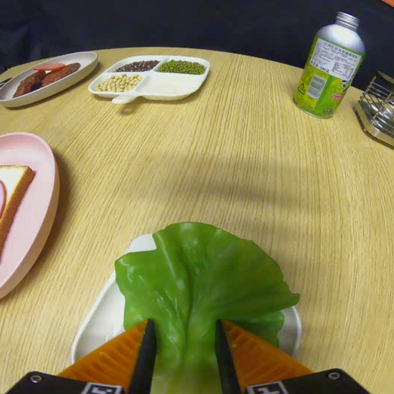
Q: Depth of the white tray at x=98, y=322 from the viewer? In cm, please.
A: 14.2
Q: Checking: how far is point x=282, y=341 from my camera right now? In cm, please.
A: 13.5
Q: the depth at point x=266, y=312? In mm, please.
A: 132
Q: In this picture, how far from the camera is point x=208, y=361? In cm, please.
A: 10.7
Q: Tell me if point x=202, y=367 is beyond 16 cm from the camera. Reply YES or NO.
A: NO
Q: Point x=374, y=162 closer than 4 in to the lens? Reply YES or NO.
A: NO
